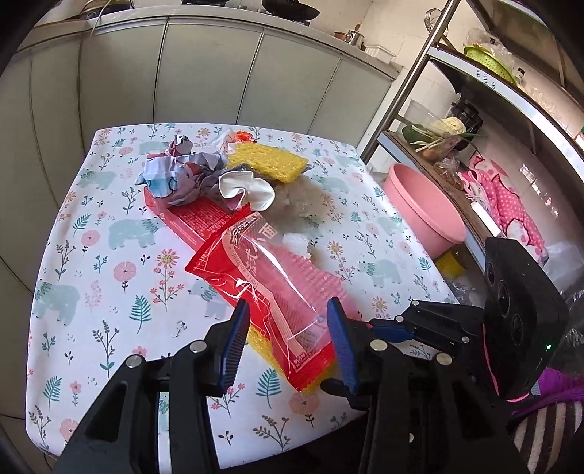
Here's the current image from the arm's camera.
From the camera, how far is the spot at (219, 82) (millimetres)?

Approximately 724 millimetres.

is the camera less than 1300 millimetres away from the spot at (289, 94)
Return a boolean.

True

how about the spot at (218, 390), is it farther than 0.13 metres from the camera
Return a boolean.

False

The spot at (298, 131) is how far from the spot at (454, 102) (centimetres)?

Approximately 83 centimetres.

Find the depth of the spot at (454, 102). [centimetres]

Approximately 66 centimetres.

